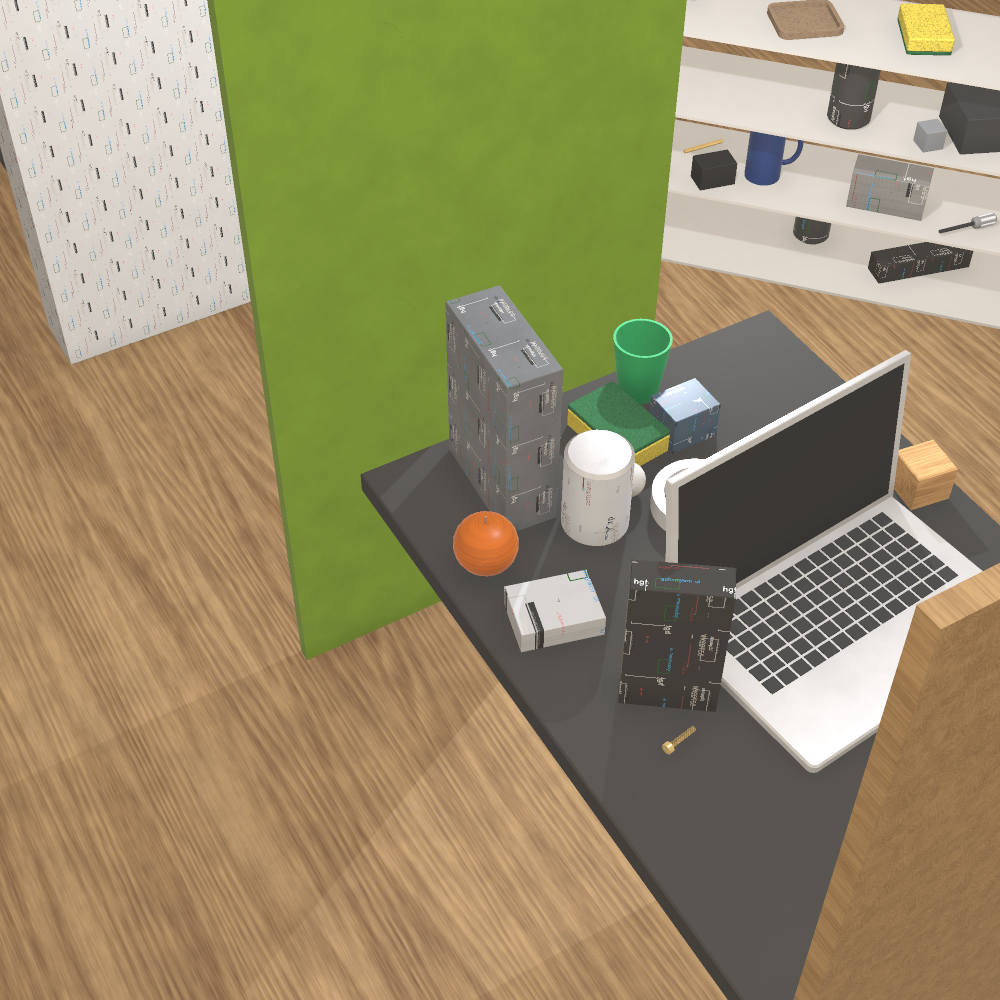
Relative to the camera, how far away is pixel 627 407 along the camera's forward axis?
179.2 centimetres

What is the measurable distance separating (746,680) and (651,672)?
11.0cm

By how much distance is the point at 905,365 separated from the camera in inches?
63.27

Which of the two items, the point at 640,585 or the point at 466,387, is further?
the point at 466,387

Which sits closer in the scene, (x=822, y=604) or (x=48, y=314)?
(x=822, y=604)

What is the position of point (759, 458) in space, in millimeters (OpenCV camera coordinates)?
(254, -41, 1537)

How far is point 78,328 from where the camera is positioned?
2751mm

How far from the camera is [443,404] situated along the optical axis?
2.14 m

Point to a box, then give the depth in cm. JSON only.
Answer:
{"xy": [503, 407], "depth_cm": 157.0}

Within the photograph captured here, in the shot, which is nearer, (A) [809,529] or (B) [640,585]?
(B) [640,585]

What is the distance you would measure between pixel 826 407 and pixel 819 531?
171 mm

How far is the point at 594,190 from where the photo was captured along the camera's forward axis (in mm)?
2018

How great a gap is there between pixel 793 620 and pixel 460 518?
0.38 m

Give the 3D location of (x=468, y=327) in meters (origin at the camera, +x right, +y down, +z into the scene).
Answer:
(-0.032, -0.176, 1.603)

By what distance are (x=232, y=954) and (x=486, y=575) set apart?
2.357ft

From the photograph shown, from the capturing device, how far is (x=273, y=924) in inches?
81.02

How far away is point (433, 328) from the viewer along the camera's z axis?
6.659ft

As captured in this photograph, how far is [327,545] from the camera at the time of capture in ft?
7.23
